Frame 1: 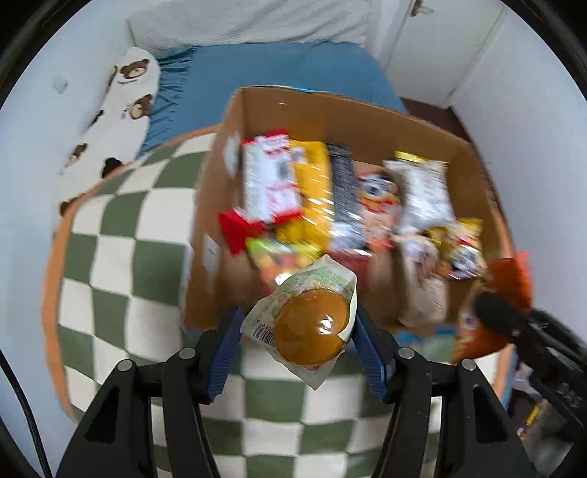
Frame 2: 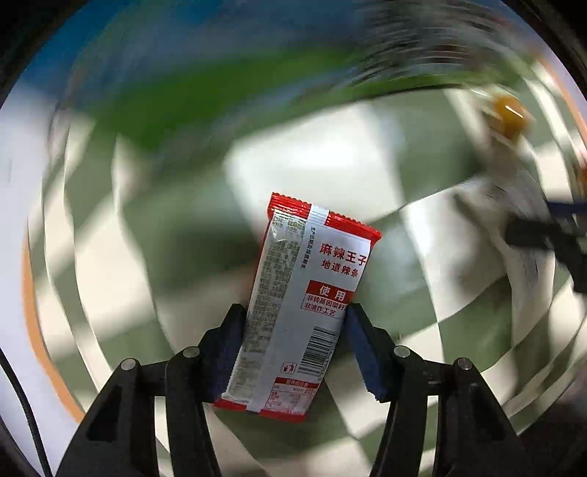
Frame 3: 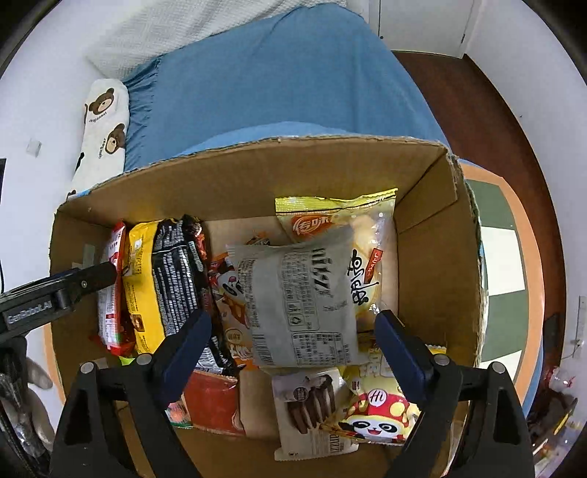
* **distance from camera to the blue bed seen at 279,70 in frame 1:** 35 inches
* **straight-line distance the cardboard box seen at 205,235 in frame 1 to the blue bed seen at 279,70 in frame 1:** 44 inches
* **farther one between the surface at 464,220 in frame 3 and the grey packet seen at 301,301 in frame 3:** The grey packet seen at 301,301 in frame 3
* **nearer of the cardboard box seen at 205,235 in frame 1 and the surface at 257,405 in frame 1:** The cardboard box seen at 205,235 in frame 1
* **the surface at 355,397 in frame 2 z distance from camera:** 4 inches
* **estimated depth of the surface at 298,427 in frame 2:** 5 inches
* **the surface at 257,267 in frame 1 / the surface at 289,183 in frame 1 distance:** 4 inches
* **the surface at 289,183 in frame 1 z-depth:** 10 inches
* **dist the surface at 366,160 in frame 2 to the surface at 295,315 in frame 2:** 3 inches
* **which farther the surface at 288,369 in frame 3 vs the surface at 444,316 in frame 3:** The surface at 288,369 in frame 3
